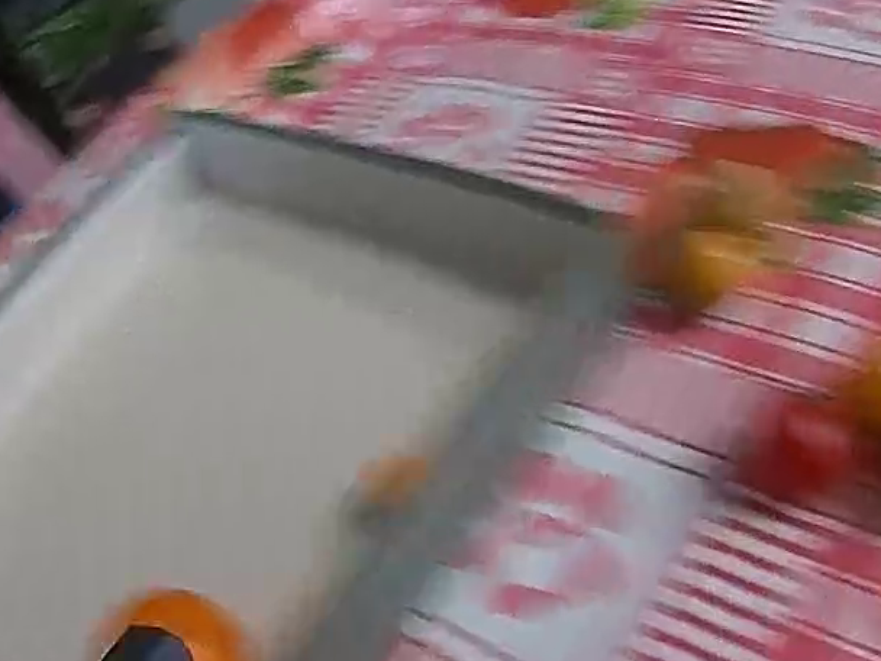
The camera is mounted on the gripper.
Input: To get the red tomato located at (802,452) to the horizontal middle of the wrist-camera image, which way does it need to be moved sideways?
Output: Left
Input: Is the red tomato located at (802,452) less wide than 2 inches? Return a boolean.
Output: True
